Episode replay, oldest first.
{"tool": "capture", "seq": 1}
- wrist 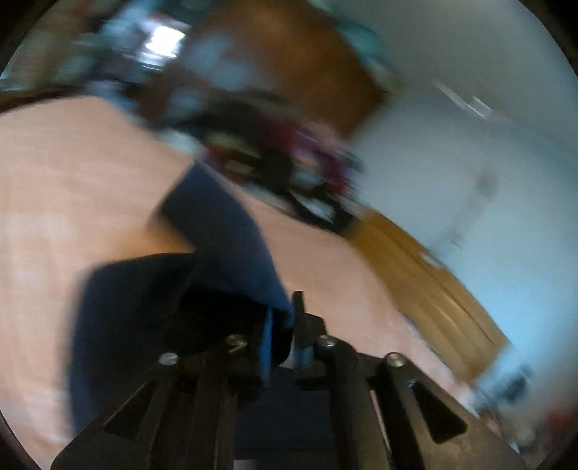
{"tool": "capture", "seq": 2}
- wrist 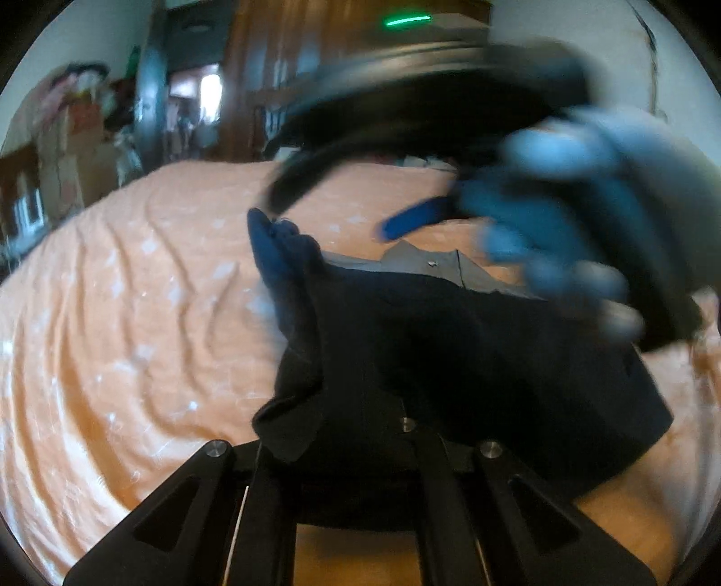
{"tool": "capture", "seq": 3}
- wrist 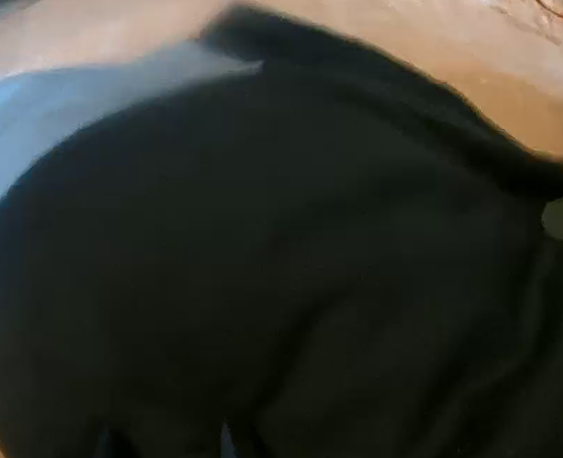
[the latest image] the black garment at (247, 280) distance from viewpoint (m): 0.1
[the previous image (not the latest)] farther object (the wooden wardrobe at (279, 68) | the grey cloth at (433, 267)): wooden wardrobe
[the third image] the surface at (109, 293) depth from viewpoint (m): 0.1
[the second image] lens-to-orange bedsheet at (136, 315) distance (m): 0.2
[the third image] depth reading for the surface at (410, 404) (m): 0.1
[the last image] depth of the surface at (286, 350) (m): 0.1
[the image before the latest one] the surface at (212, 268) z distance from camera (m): 0.3
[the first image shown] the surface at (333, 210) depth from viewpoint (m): 1.5
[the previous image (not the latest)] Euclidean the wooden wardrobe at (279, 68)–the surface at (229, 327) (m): 1.9
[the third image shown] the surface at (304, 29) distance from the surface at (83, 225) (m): 0.2
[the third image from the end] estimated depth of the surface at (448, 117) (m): 1.4
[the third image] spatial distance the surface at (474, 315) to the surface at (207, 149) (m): 0.1
